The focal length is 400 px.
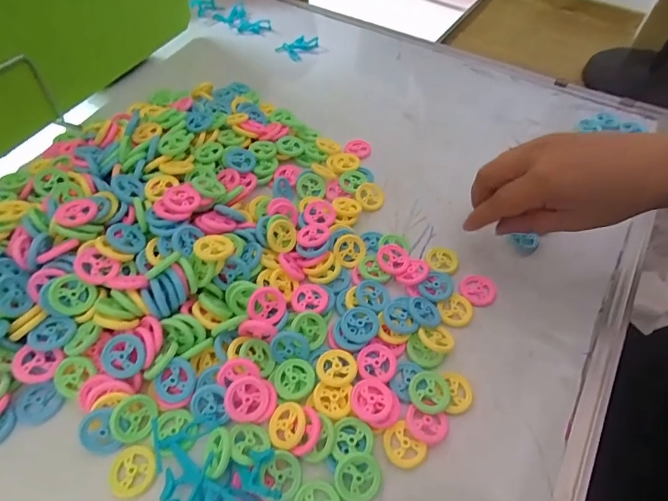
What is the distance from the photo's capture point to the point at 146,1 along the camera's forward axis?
1.814 feet

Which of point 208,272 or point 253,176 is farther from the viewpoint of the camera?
point 253,176

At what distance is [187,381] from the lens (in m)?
0.279

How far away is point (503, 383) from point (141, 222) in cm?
32.4

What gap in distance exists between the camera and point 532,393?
0.317 meters

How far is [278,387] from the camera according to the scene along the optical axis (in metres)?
0.291

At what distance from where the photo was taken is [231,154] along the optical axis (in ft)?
1.360

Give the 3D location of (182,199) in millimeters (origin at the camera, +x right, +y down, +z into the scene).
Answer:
(-128, -43, 337)

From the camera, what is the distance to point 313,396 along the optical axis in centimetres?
28.6

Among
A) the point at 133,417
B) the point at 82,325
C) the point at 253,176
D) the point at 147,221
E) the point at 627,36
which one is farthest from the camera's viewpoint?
the point at 627,36

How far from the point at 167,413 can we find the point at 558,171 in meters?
0.324

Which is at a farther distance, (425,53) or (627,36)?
(627,36)

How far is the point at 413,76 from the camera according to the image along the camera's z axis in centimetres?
58.0

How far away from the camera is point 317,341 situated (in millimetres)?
312

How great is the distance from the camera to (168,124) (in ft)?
1.338

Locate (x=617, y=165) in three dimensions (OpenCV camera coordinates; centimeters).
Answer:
(19.9, -6.0, 28.1)

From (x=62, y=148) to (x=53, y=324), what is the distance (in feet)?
0.755

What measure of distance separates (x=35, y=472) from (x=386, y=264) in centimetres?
34.0

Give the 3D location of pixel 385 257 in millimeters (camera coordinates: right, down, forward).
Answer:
(46, 7, 357)

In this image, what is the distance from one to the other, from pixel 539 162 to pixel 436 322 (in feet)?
0.467

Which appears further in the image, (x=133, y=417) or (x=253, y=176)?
(x=253, y=176)

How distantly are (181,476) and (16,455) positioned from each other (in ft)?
0.595

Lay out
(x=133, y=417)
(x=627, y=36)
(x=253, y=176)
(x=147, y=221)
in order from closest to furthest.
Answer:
(x=133, y=417)
(x=147, y=221)
(x=253, y=176)
(x=627, y=36)
